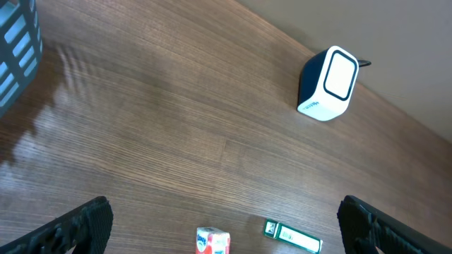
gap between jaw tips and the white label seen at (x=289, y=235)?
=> 312 mm.
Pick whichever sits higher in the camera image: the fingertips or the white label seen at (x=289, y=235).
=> The fingertips.
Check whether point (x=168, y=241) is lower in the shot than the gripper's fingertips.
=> Yes.
